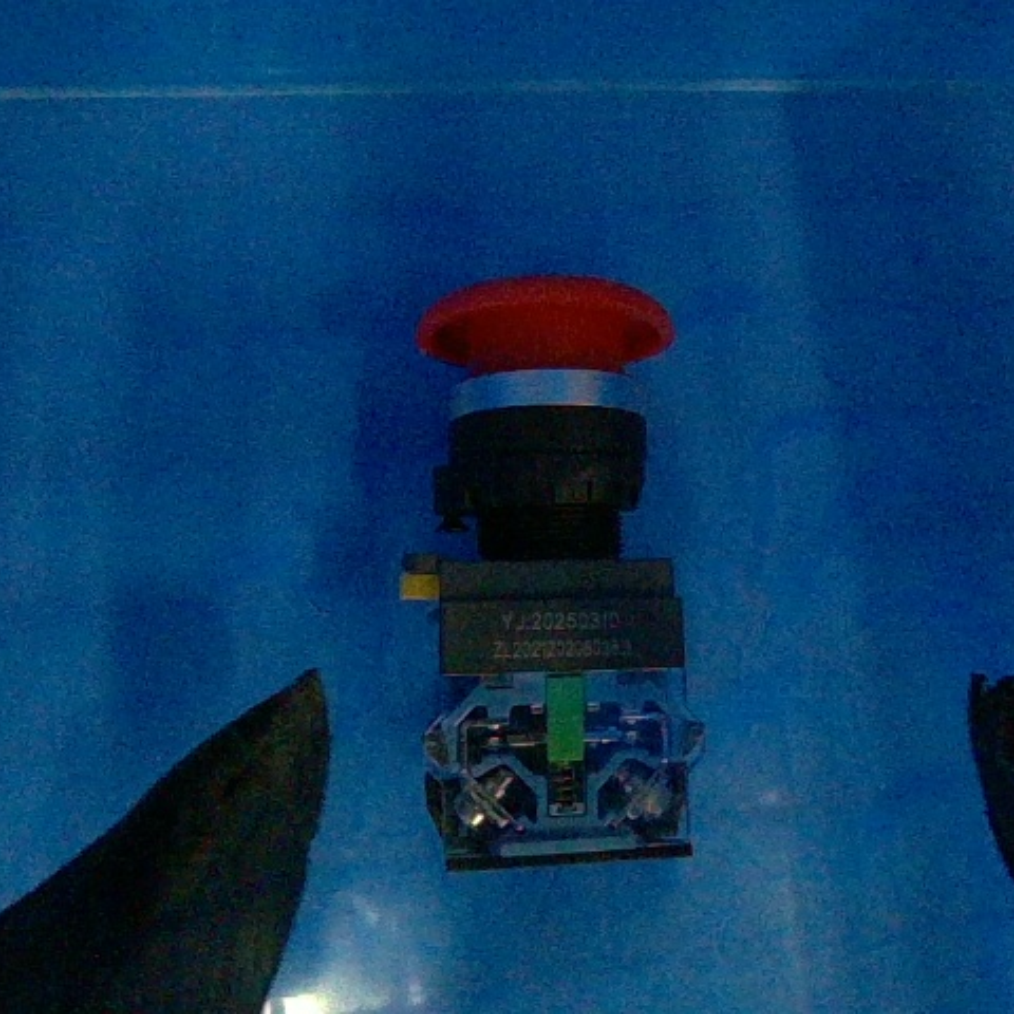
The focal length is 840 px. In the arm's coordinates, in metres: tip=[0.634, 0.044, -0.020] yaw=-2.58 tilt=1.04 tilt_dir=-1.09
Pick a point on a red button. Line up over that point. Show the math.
Red button: at (550, 571)
Going straight down, the gripper lands at: (611, 745)
Gap right in the picture ≈ -0.010 m
Gap up in the picture ≈ 0.022 m
Picture right, in the arm's axes = (cos(yaw), sin(yaw)) = (cos(-2.58), sin(-2.58)) = (-0.846, -0.533)
Picture up, in the arm's axes = (-sin(yaw), cos(yaw)) = (0.533, -0.846)
Move = gap right × picture right + gap up × picture up = -0.010 × (-0.846, -0.533) + 0.022 × (0.533, -0.846) = (0.020, -0.013) m
Goal = tip + move = (0.634, 0.044) + (0.020, -0.013) = (0.654, 0.031) m
Length of the move = √(0.020² + (-0.013)²) = 0.024 m
Lined up before the move (within 0.02 m)? 0.024 ≥ 0.02, so no
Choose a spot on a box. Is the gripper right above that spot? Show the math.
Box: at (153, 317)
Going straight down, the gripper lands at: (611, 745)
Gap right in the picture ≈ -0.082 m
Gap up in the picture ≈ 0.076 m
Picture right, in the arm's axes = (cos(yaw), sin(yaw)) = (cos(-2.58), sin(-2.58)) = (-0.846, -0.533)
Picture up, in the arm's axes = (-sin(yaw), cos(yaw)) = (0.533, -0.846)
Move = gap right × picture right + gap up × picture up = -0.082 × (-0.846, -0.533) + 0.076 × (0.533, -0.846) = (0.110, -0.021) m
Goal = tip + move = (0.634, 0.044) + (0.110, -0.021) = (0.744, 0.023) m
Length of the move = √(0.110² + (-0.021)²) = 0.112 m
Lined up (within 0.02 m)? 0.112 ≥ 0.02, so no
